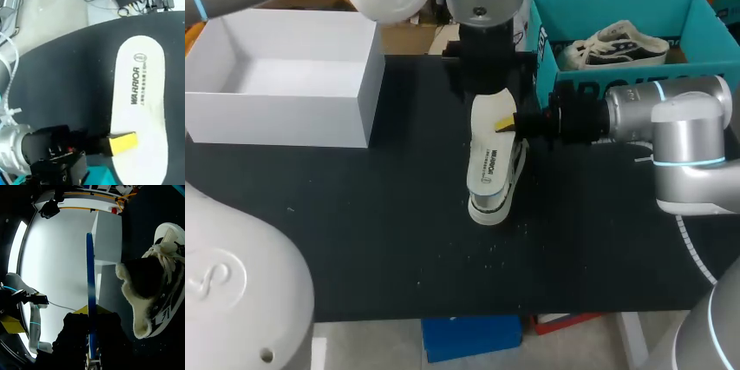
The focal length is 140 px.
Estimate depth: the insole located at x=140, y=108.
7.0 in, roughly.
Give me the depth of point x=56, y=33.
About 48.4 in.
Tell me the distance between the camera and point x=49, y=46.
16.5 in.
Tell me how far into the scene point x=51, y=11 sits, measured from the camera.
Close to 48.9 in.
Does the camera see point x=45, y=44 at a greater distance than point x=87, y=37?
yes
From where this photo was taken, how far away is point x=103, y=124?
About 15.1 in.
Tell me how far into the scene point x=43, y=59 sits, measured from the camera.
Estimated at 17.1 in.
